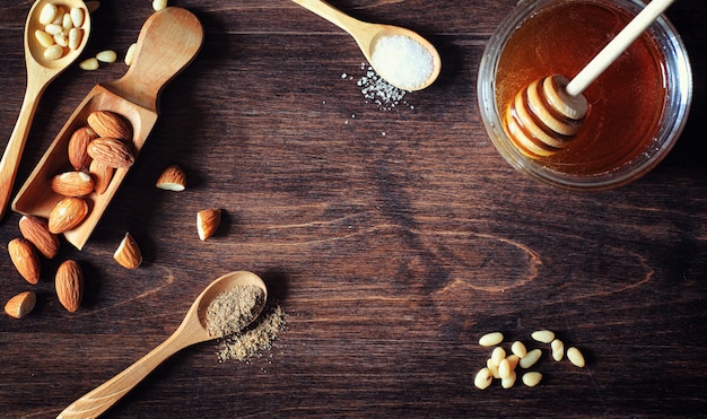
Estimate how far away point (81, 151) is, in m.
0.46
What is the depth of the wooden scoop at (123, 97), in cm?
45.7
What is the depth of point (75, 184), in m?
0.45
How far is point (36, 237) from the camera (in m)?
0.46
